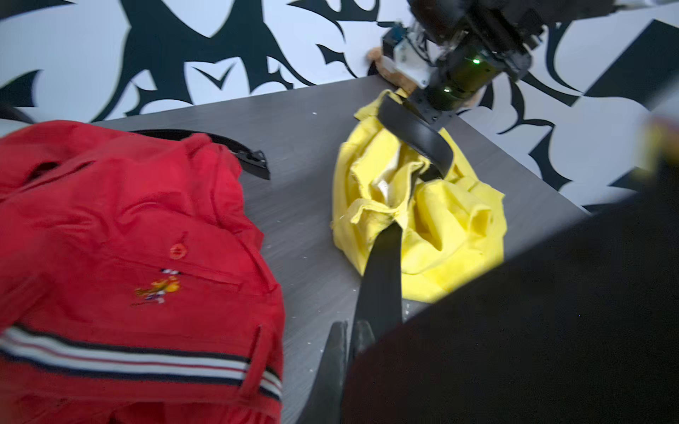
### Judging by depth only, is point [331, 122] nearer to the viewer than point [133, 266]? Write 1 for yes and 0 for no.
0

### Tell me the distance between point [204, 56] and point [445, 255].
0.560 m

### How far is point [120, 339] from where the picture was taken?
Looks like 0.168 m.

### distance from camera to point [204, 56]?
0.476 m or so.

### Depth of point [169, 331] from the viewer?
Roughly 0.181 m from the viewpoint.

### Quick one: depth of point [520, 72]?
About 0.245 m.

